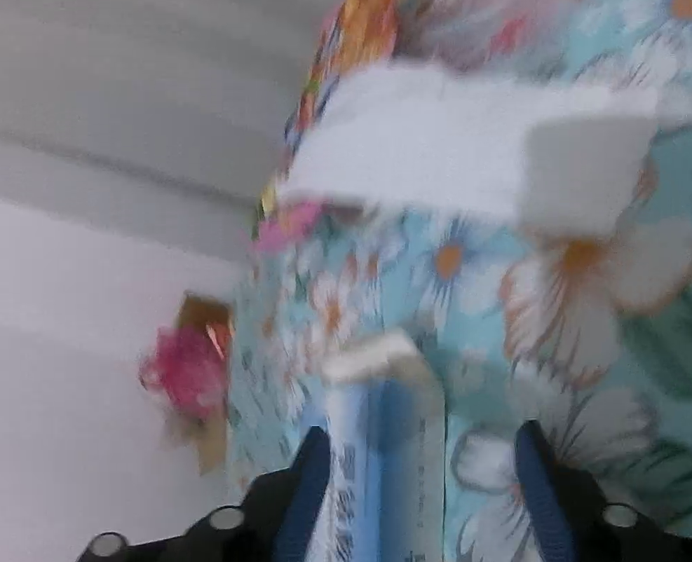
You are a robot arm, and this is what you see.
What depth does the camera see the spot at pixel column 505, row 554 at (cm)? 10.5 centimeters
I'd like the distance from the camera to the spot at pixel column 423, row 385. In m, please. 0.149 meters
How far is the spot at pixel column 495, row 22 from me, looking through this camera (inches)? 7.4 inches
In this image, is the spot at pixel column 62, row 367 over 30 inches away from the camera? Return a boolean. true
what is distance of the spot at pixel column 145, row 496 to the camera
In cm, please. 121.0 centimeters
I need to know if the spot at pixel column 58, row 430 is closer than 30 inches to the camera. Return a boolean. false
